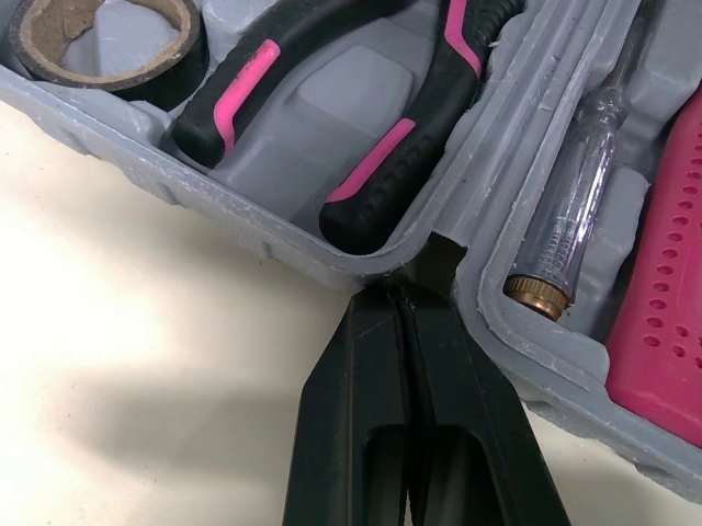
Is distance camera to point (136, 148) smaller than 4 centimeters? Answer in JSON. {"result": false}
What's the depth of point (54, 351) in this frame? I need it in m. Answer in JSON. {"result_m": 0.09}
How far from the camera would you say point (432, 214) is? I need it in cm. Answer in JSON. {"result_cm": 8}
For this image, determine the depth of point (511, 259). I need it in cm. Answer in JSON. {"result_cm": 8}
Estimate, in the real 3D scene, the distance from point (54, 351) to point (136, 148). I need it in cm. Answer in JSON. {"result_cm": 4}
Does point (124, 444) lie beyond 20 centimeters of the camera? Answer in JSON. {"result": false}
